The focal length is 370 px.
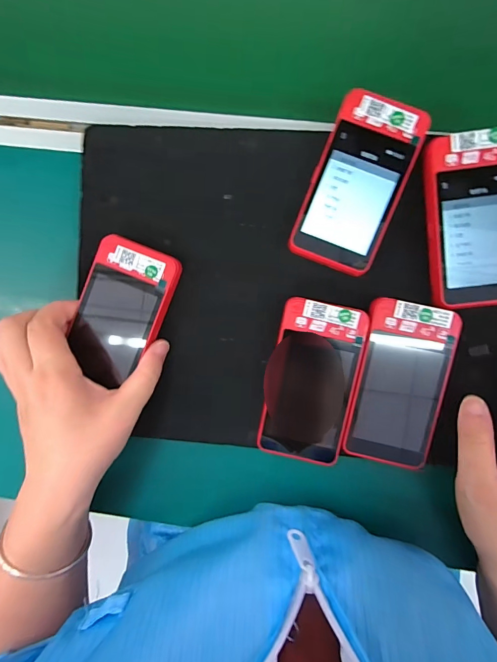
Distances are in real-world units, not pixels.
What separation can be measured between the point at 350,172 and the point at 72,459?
27.4 cm

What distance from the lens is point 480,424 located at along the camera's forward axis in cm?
24.5

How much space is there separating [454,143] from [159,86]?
4.500 feet

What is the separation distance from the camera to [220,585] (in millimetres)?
220

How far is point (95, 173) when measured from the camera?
0.961 feet

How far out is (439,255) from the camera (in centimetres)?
25.9

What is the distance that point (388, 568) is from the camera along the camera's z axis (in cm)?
22.1

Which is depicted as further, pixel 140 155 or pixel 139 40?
pixel 139 40

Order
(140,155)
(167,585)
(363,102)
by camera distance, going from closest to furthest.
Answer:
(167,585)
(363,102)
(140,155)

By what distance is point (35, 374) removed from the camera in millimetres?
240

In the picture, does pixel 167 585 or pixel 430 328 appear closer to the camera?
pixel 167 585

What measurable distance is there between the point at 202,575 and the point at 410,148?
0.317 m

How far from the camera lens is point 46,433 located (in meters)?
0.239

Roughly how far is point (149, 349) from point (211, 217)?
114mm

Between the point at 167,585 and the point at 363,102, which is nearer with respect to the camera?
the point at 167,585

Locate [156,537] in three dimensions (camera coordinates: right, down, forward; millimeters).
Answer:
(-88, 196, 347)

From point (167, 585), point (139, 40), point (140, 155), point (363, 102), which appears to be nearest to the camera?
point (167, 585)

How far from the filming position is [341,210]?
10.34 inches

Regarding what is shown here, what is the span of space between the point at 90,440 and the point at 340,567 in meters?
0.176

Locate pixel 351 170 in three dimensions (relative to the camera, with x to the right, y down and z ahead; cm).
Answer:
(7.3, -11.5, 26.0)

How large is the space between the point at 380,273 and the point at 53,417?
0.829 ft

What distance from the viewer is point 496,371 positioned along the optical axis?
280 millimetres

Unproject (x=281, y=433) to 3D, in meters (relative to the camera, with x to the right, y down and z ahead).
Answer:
(0.032, 0.100, 0.357)
